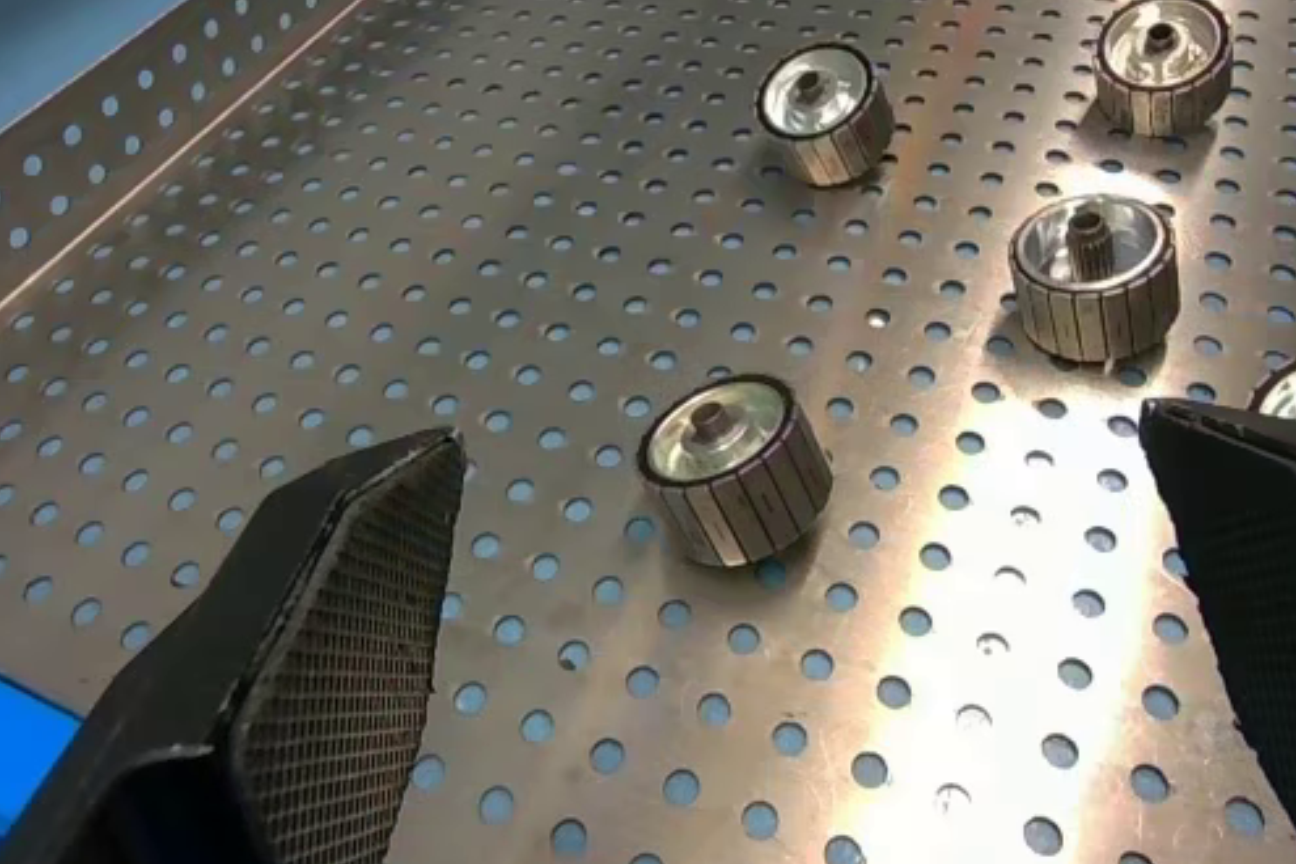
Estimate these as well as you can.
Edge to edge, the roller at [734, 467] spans 3.6 cm.
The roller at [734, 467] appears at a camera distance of 20.9 cm.
